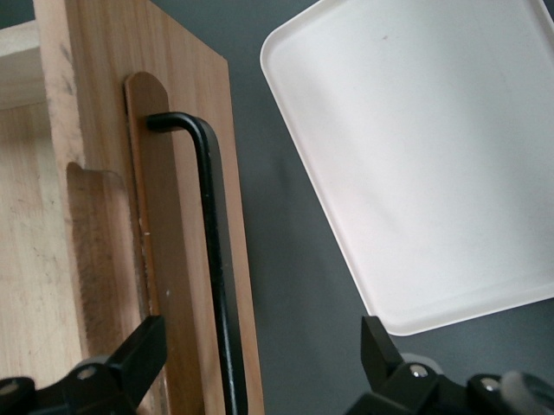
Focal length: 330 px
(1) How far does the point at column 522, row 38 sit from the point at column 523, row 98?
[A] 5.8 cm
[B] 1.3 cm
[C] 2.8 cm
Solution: A
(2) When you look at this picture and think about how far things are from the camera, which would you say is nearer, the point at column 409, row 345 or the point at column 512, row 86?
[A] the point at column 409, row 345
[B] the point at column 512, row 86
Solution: B
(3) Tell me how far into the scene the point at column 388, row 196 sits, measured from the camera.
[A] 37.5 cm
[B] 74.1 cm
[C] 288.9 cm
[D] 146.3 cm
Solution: A
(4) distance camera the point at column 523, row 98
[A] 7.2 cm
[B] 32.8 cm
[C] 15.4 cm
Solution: B
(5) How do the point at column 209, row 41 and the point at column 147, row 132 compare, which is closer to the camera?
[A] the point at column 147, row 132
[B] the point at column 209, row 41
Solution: A
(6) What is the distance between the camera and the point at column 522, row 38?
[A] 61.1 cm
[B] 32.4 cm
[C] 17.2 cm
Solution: B
